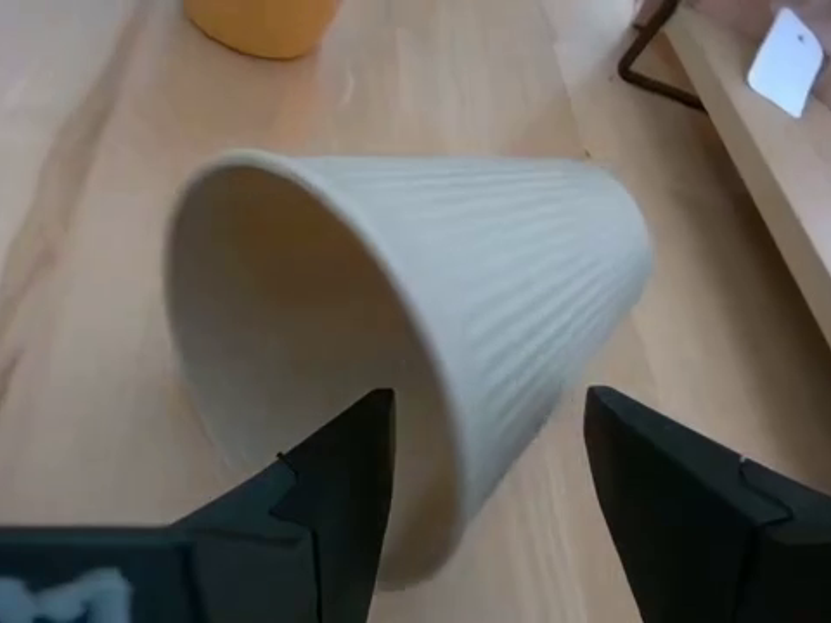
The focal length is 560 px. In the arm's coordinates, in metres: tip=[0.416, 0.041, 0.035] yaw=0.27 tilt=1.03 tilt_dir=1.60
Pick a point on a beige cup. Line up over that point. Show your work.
Beige cup: at (435, 277)
Spot straight below the gripper: (489, 408)
Error right in the picture ~ -0.024 m
Error up in the picture ~ 0.000 m
Picture right, in the arm's axes = (cos(yaw), sin(yaw)) = (cos(0.27), sin(0.27)) = (0.964, 0.267)
Picture up, in the arm's axes = (-sin(yaw), cos(yaw)) = (-0.267, 0.964)
Move = error right * picture right + error up * picture up = -0.024 * (0.964, 0.267) + 0.000 * (-0.267, 0.964) = (-0.023, -0.006) m
Target = tip + move = (0.416, 0.041) + (-0.023, -0.006) = (0.393, 0.035) m
Distance to move = sqrt((-0.023)**2 + (-0.006)**2) = 0.024 m
Lined up before the move (within 0.02 m)? 0.024 >= 0.02, so no
